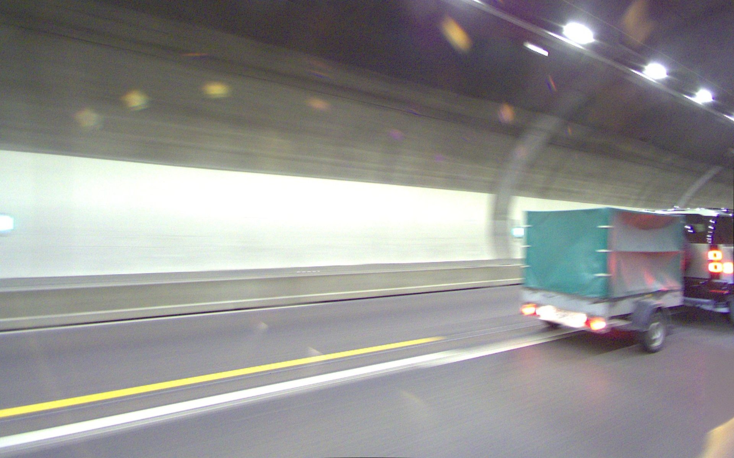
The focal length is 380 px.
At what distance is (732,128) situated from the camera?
21.6 metres

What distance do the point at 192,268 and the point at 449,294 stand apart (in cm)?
738

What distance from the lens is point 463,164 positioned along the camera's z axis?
625 inches

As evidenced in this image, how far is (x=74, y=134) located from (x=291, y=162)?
563 cm

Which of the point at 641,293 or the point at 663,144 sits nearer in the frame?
the point at 641,293

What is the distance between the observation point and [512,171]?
689 inches

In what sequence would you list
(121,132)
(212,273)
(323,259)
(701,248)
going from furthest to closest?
(323,259) → (212,273) → (121,132) → (701,248)

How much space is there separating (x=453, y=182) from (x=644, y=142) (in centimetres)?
1237

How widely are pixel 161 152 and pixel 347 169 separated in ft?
19.0

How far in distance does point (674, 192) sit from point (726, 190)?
29.5ft

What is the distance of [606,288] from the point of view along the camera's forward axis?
4.55 metres

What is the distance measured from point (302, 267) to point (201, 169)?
14.1ft

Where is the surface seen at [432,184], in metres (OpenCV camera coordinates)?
(2.61, -1.89, 15.59)

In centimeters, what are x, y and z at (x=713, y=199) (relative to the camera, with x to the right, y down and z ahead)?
(2852, -260, 3120)

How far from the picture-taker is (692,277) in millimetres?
5333

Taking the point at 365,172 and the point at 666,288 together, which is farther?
the point at 365,172

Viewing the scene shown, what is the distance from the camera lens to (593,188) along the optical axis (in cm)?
2143

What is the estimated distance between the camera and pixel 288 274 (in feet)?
39.5

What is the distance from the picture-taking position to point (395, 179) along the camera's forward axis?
14.6 meters

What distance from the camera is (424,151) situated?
1457cm

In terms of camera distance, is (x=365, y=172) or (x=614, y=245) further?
(x=365, y=172)

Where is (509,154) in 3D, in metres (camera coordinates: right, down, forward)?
(6.22, -3.30, 16.70)

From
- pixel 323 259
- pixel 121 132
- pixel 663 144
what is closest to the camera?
pixel 121 132
